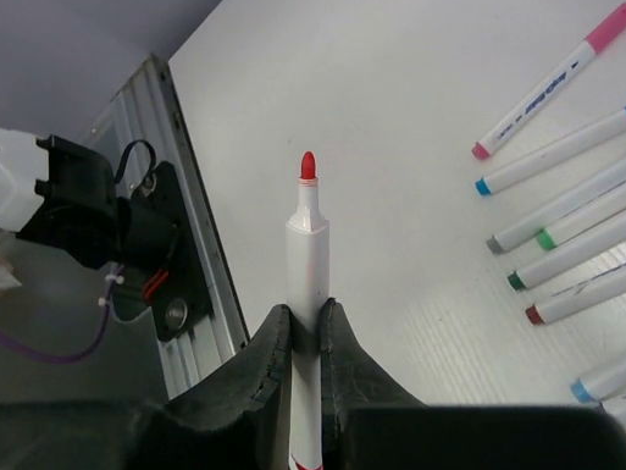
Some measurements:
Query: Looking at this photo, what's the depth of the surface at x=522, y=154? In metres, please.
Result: I'd say 0.301 metres.
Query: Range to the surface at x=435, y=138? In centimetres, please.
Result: Estimated at 34.4 centimetres.
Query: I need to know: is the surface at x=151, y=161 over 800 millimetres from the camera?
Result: no
